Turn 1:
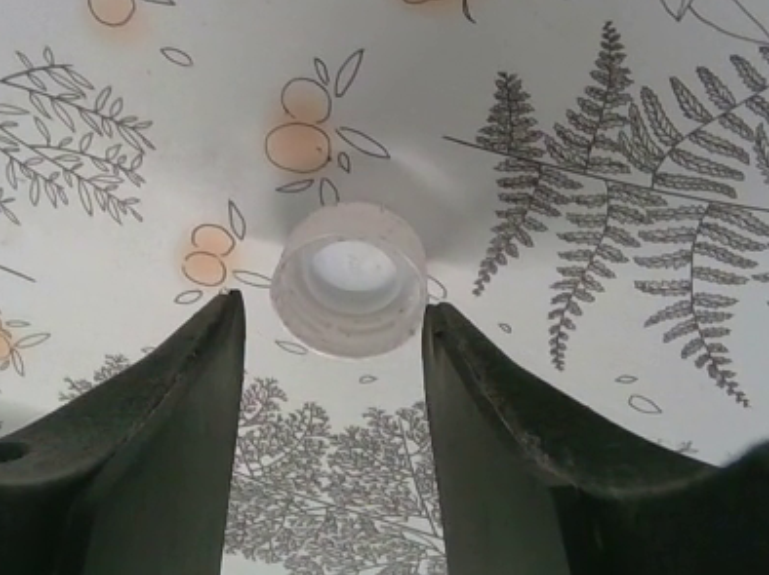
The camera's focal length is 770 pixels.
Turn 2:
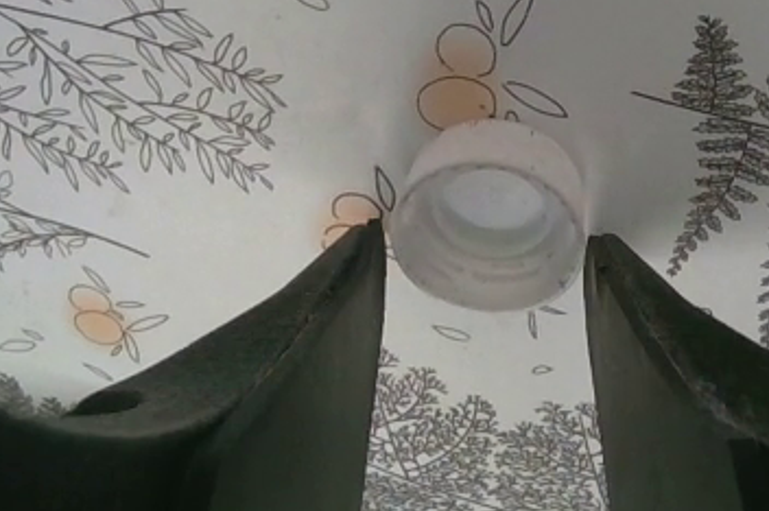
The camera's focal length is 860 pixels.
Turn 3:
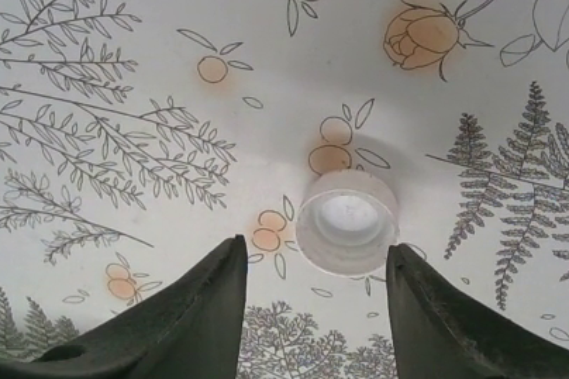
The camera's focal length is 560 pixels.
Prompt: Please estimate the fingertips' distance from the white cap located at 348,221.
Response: ~24 mm

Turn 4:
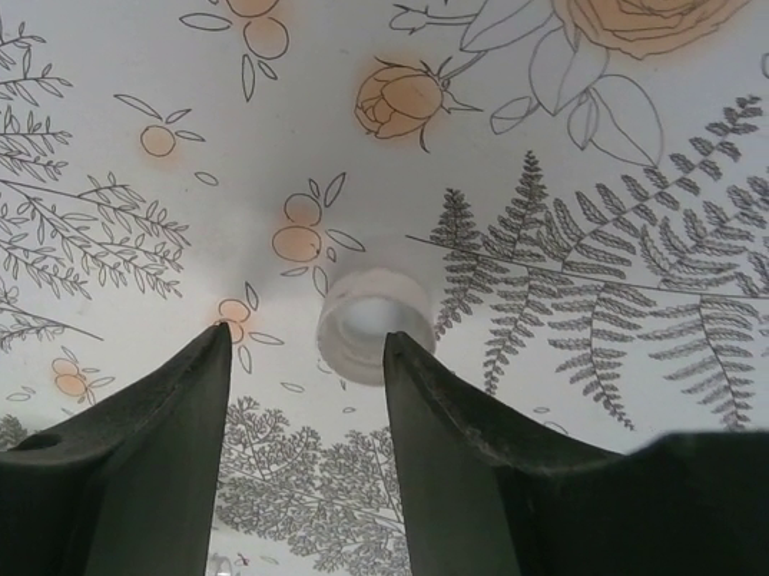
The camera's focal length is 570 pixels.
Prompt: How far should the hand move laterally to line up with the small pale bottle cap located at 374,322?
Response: 19 mm to the right

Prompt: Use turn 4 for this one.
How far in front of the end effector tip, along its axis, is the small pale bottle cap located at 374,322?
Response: ~8 mm

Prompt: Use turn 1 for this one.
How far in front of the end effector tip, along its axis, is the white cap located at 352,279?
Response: ~5 mm

